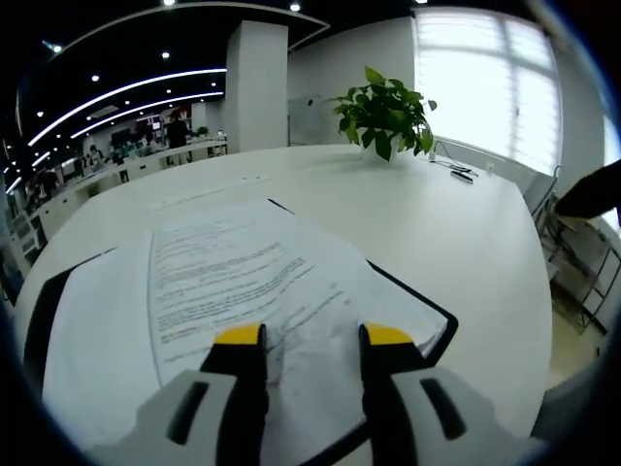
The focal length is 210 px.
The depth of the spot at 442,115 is 61.2 inches.
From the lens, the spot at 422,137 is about 24.6 inches away.
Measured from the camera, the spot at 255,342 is 3.3 inches away.
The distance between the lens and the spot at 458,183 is 21.1 inches.
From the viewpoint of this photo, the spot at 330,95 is 98.9 inches away.
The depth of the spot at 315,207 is 12.2 inches.
